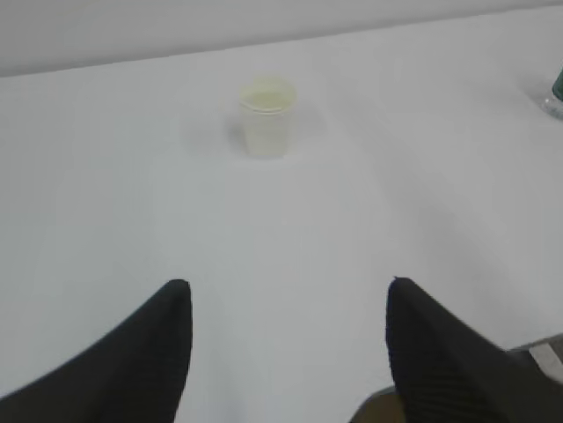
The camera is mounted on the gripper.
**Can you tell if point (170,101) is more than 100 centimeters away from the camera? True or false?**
false

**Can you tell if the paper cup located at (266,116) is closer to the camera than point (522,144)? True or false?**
true

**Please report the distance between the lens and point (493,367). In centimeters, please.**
8 centimeters

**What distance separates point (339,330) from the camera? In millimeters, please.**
389 millimeters

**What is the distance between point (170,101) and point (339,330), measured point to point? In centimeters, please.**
40 centimeters

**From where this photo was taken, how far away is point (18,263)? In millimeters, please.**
436 millimeters

